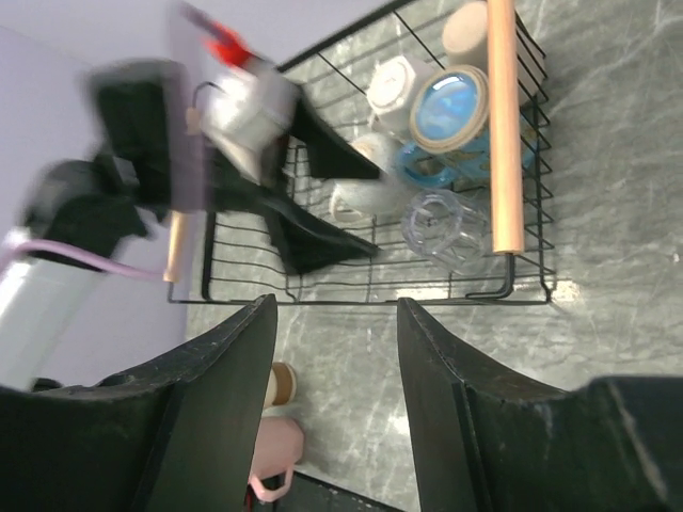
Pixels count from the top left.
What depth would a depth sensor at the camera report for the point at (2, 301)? about 30.5 cm
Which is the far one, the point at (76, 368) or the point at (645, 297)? the point at (76, 368)
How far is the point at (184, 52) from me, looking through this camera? about 79.7 cm
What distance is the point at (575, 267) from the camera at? about 41.2 cm
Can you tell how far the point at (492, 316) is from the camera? about 45.9 cm
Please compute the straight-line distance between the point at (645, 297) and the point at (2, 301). about 52.4 cm
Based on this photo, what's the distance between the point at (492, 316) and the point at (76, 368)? about 76.3 cm
